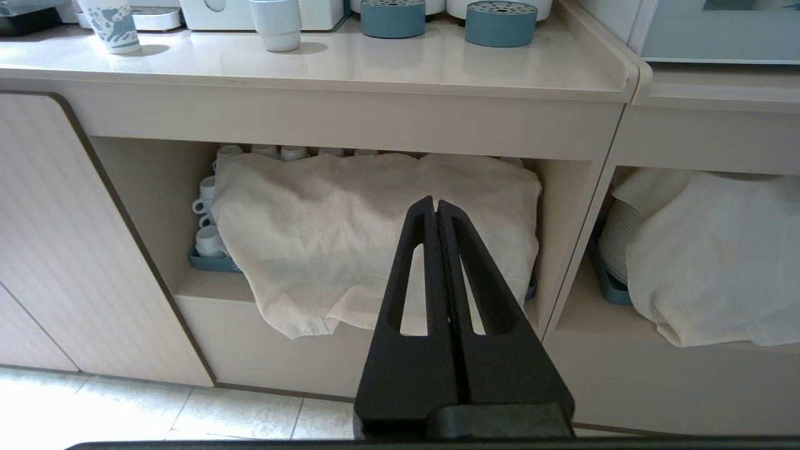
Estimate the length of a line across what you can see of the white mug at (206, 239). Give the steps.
Real span ≈ 7.5 cm
Edges: (202, 228), (214, 257)
Span in the image = √((214 - 202)² + (257 - 228)²) = 31 px
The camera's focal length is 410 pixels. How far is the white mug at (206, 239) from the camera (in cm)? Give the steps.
Distance = focal length · real span / span in the image = 410 · 7.5 / 31 = 99.2 cm
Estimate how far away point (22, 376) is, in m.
1.233
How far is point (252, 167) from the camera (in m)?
0.944
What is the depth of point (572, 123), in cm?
56.9
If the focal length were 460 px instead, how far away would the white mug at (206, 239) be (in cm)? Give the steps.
Distance = focal length · real span / span in the image = 460 · 7.5 / 31 = 111.3 cm
